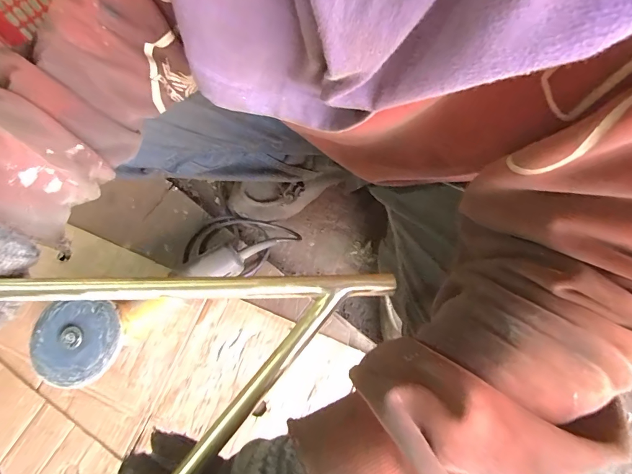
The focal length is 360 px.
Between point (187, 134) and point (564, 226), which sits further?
point (187, 134)

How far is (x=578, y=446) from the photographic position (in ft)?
0.590

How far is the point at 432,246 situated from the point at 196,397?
1.383 feet

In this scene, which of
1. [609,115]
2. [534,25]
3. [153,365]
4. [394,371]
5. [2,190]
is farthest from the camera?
[153,365]

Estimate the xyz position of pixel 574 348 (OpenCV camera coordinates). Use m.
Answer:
(0.136, 0.059, 0.194)

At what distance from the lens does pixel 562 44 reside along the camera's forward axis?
123 millimetres

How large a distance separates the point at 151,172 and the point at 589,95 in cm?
38.0

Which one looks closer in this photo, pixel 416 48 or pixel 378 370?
pixel 416 48

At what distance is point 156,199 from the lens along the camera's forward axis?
0.625 m

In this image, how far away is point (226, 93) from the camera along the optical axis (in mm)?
253

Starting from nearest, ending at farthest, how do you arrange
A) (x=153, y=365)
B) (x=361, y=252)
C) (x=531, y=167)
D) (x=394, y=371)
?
(x=531, y=167)
(x=394, y=371)
(x=153, y=365)
(x=361, y=252)

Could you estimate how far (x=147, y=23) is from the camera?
0.277 m

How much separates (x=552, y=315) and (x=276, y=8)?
22.7 cm

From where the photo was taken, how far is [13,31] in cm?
58.4

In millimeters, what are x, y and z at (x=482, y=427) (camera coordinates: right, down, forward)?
(84, 96, 185)

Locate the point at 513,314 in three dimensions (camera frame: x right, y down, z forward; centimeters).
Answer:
(11.3, 4.5, 21.1)

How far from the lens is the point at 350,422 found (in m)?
0.209

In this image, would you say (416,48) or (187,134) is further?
(187,134)

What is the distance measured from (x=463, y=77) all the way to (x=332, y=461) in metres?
0.195

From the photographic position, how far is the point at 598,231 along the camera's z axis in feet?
0.613

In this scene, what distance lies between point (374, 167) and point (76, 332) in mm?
438

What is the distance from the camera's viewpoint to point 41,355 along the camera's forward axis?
47.2cm

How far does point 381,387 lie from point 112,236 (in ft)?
1.785
